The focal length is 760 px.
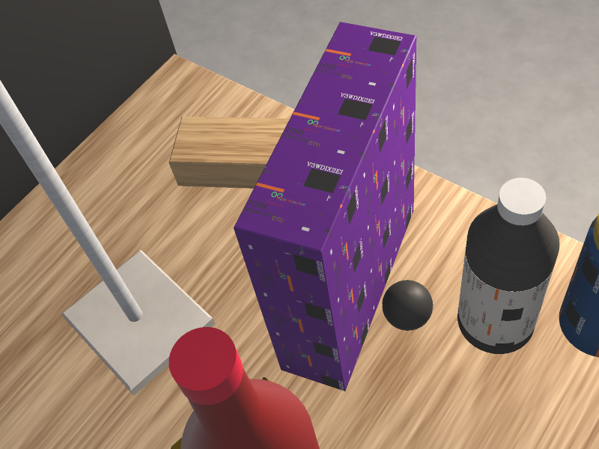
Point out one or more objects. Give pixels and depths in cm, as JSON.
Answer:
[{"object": "bottle", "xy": [507, 269], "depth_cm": 53.2}, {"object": "ball", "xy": [407, 305], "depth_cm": 62.7}, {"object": "box", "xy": [335, 203], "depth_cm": 47.1}]

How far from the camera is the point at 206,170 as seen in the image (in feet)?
2.448

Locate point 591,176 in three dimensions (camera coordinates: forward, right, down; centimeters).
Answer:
(179.8, 68.6, -11.2)

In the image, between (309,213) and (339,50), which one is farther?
(339,50)

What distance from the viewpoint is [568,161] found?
183.0cm

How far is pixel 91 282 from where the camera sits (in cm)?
72.3

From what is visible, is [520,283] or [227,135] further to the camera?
[227,135]

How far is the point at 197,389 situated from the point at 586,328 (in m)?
0.378

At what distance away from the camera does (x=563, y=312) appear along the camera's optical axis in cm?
62.4

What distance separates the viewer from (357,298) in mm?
585

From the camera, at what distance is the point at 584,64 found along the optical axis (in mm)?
1996

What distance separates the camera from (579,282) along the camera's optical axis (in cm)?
57.1

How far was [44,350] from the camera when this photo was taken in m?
0.688

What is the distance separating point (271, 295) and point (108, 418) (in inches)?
8.42

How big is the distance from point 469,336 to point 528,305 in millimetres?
79

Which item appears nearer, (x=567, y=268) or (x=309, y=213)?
(x=309, y=213)

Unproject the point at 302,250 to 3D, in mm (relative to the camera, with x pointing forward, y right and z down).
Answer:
(460, 2, 16)

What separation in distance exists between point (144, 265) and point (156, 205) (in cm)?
8.0
